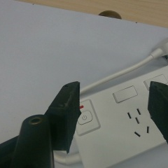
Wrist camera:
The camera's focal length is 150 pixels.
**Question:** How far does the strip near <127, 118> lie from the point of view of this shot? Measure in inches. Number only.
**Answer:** 7.0

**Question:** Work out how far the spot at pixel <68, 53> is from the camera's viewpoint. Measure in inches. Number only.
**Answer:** 9.9

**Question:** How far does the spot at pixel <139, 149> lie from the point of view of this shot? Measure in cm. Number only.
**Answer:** 16.5

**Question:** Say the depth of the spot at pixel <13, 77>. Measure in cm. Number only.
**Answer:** 24.9

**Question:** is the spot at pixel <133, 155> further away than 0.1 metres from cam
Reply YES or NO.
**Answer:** YES

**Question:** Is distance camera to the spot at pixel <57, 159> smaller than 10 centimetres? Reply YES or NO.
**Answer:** NO

